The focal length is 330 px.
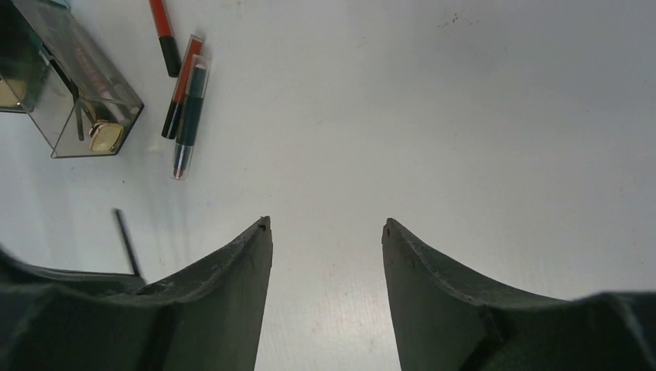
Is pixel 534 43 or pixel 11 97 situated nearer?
pixel 534 43

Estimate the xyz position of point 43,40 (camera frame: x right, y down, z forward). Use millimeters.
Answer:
(-299, -151, 343)

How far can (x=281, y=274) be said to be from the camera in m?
0.304

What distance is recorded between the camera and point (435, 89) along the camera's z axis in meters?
0.233

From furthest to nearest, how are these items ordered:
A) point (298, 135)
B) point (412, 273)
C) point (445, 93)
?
1. point (298, 135)
2. point (445, 93)
3. point (412, 273)

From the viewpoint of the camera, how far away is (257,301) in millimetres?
119

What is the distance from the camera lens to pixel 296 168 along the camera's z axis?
0.943 feet

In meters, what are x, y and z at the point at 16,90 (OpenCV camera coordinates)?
(-0.393, -0.119, 0.413)

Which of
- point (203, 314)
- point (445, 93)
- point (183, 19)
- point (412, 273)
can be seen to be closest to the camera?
point (203, 314)

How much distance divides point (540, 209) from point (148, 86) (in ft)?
1.250

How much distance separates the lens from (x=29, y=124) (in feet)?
1.538

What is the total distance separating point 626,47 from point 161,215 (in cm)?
41.3

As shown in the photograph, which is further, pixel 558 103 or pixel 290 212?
pixel 290 212

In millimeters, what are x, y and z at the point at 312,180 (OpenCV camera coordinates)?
(-15, -4, 282)

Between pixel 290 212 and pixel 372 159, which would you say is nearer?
pixel 372 159

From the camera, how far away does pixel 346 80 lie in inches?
10.26

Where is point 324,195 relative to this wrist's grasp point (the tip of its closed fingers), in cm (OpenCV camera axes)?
(-0.4, -0.8, 12.9)

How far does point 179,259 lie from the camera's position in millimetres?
360

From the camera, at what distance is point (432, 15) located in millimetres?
230

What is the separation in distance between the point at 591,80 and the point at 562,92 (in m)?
0.015

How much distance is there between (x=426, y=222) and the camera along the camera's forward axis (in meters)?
0.244

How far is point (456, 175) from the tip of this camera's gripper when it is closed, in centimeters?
12.4

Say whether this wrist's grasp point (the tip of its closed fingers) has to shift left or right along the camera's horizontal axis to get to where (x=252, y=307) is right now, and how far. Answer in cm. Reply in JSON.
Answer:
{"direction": "left", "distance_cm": 2.5}

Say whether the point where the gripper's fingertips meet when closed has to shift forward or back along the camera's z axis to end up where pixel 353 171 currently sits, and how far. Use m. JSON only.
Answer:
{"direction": "forward", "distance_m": 0.116}

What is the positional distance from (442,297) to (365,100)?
0.670 feet

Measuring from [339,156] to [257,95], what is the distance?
0.316 feet

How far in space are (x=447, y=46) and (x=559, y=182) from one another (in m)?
0.115
